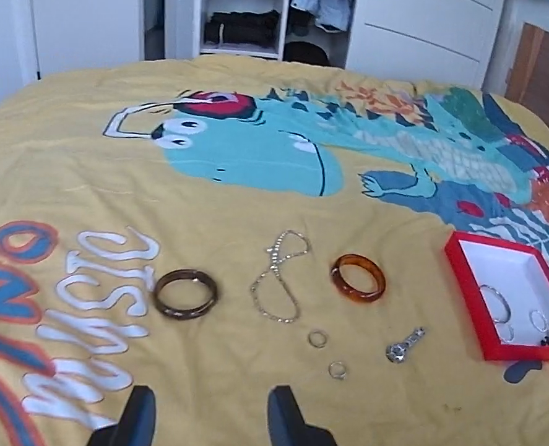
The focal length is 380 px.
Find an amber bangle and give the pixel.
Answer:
(358, 279)

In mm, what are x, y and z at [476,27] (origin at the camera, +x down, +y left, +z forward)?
(-995, -1008, 1496)

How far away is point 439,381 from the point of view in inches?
14.77

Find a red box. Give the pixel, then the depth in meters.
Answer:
[465,293], 0.488 meters

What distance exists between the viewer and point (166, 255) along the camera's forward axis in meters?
0.463

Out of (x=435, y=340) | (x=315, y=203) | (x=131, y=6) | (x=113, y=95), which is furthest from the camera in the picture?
(x=131, y=6)

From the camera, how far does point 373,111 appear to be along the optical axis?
3.388 feet

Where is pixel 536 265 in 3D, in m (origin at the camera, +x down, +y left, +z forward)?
(0.047, -0.473, 0.560)

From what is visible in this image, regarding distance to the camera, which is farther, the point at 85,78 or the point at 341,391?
the point at 85,78

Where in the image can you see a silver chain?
(280, 283)

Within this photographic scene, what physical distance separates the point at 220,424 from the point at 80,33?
2163 millimetres

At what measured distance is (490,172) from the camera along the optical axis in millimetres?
871

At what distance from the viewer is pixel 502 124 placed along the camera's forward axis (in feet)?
3.464

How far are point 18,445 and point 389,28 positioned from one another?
184.3 cm

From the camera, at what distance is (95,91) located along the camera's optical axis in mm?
939

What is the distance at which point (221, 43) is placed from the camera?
1656 mm

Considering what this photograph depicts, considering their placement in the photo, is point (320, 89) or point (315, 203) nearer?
point (315, 203)

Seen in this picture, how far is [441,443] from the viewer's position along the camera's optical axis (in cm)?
31.3

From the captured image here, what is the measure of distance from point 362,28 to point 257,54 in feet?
1.611

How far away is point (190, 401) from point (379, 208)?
0.438 meters

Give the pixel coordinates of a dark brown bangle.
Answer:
[187,295]
